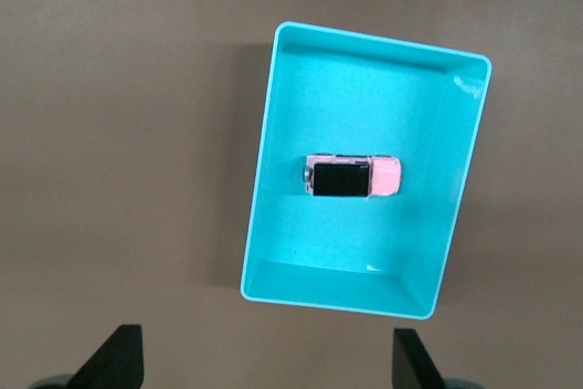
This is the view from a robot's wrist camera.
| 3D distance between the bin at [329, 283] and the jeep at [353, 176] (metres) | 0.146 |
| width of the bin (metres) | 0.259 |
